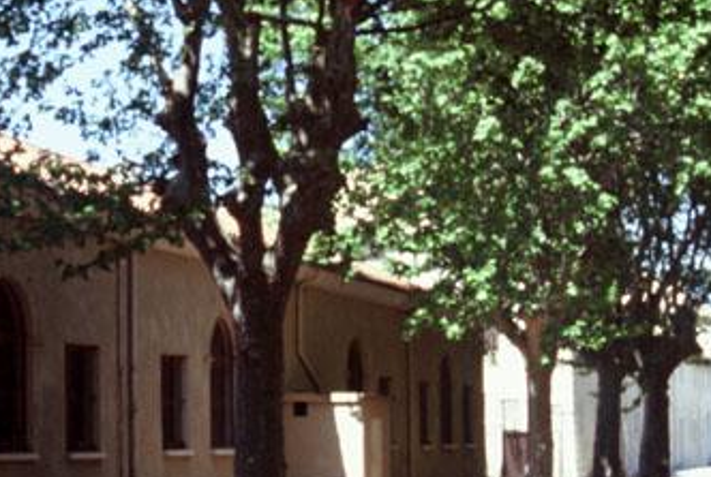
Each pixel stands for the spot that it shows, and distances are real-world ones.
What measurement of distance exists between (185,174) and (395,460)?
70.4ft

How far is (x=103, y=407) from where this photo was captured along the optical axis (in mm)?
26081

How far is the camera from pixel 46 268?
81.1ft

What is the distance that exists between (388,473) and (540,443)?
11.8 feet

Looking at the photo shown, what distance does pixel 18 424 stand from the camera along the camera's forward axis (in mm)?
24009

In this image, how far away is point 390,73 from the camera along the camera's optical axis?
90.2 ft

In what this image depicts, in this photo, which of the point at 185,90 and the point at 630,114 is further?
the point at 630,114

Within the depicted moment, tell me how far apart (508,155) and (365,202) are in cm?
303

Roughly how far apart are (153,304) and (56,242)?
11312 millimetres

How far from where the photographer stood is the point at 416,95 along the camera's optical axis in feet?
89.4

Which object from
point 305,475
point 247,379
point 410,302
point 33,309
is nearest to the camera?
point 247,379

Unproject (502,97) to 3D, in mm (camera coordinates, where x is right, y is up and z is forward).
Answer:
(1586, 1522, 19034)

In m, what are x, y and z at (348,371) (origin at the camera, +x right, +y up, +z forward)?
(-0.16, -2.78, 36.64)

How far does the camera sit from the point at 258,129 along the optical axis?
680 inches

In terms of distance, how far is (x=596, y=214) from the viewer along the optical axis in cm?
2789

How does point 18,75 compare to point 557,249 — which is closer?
point 18,75

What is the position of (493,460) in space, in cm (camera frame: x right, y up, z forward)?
(373, -601, 4701)

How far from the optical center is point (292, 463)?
31065 millimetres

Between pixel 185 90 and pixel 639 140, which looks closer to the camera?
pixel 185 90

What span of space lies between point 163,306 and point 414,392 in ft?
43.1

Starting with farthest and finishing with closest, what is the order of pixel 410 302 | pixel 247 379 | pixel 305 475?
pixel 410 302 → pixel 305 475 → pixel 247 379

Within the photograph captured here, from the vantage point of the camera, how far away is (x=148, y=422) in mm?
27403

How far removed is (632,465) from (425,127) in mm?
37383
